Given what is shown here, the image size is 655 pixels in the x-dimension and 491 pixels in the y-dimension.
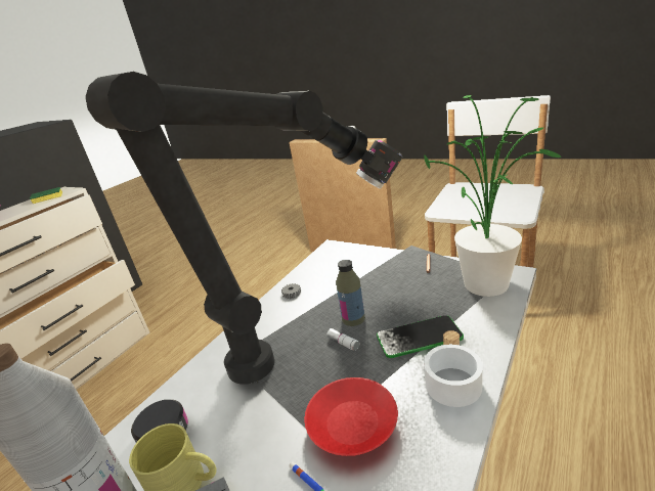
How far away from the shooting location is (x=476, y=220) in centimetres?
166.0

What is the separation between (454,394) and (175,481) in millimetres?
425

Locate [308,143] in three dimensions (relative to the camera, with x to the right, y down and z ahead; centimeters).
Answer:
(-10.4, -55.7, 223.7)

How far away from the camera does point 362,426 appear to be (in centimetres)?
64.2

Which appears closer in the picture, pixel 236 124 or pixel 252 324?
pixel 236 124

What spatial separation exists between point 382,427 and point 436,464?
0.305ft

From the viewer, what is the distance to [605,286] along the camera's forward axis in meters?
1.874

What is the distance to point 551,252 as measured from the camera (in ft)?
7.207

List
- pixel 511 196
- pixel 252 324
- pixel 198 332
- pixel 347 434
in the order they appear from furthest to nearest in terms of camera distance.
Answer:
pixel 198 332 > pixel 511 196 > pixel 252 324 > pixel 347 434

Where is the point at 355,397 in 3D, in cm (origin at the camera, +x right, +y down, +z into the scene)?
(4.8, 25.7, 69.1)

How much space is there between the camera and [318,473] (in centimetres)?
59.0

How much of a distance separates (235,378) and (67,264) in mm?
1331

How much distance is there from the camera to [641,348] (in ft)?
5.019

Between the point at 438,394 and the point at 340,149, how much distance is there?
0.510m

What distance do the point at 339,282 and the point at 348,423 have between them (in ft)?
0.907

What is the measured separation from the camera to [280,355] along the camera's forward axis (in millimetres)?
823

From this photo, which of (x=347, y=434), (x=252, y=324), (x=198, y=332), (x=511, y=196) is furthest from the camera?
(x=198, y=332)

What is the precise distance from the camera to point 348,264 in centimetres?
81.9

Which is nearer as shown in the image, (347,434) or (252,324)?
(347,434)

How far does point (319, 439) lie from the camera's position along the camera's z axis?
618 mm

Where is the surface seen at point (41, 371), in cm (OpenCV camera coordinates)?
(-32.5, 14.3, 46.4)

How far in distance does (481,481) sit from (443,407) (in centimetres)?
73.4

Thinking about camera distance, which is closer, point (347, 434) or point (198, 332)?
point (347, 434)
